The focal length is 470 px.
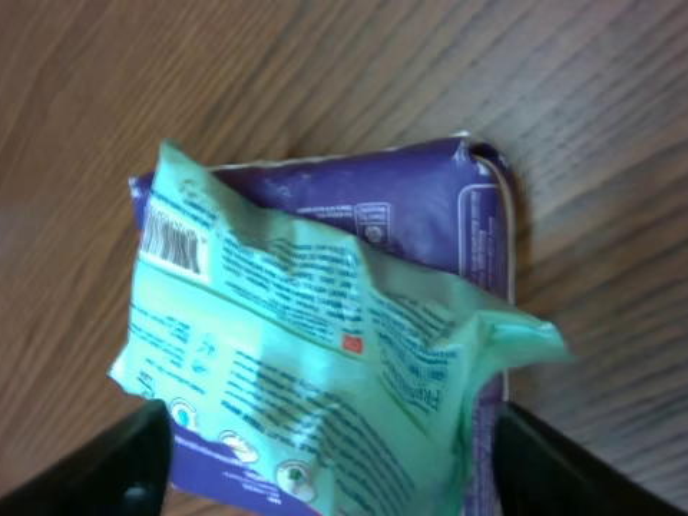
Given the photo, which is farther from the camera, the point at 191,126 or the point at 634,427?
the point at 191,126

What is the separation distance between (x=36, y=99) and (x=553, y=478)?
312mm

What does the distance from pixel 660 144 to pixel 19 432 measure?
40.8cm

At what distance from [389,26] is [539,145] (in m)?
0.07

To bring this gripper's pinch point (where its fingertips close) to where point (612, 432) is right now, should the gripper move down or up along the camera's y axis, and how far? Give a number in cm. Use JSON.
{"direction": "down", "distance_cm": 2.4}

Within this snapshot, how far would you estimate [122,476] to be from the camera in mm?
73

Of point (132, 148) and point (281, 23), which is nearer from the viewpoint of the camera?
point (281, 23)

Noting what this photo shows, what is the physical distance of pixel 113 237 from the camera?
0.25 meters

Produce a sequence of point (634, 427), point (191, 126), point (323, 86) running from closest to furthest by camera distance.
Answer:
point (634, 427) → point (323, 86) → point (191, 126)

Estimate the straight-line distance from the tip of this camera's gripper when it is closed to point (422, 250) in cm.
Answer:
6.3

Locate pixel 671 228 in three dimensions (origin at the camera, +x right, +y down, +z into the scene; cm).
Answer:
(10.0, -0.9, 14.4)

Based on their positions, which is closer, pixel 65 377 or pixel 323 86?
pixel 323 86

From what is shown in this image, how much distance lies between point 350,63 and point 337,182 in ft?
0.20

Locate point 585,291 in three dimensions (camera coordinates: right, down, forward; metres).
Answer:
(0.080, 0.011, 0.157)

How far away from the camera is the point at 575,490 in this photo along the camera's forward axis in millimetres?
64

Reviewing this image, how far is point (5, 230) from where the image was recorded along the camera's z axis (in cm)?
29.6

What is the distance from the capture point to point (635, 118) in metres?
0.14

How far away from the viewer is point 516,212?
162mm

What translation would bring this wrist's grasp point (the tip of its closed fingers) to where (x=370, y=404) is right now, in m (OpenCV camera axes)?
(0.010, 0.002, 0.022)

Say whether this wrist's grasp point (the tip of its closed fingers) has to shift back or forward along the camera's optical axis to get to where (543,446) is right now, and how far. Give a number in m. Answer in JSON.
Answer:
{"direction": "back", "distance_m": 0.021}

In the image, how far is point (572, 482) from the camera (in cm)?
6.5

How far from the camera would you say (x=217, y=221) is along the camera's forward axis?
0.13 meters

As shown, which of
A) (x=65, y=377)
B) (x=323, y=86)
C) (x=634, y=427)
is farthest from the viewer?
(x=65, y=377)

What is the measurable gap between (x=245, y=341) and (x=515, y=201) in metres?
0.10

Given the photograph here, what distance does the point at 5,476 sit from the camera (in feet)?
1.12

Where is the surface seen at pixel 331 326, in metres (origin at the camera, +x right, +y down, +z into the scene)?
(-0.003, 0.018, 0.121)
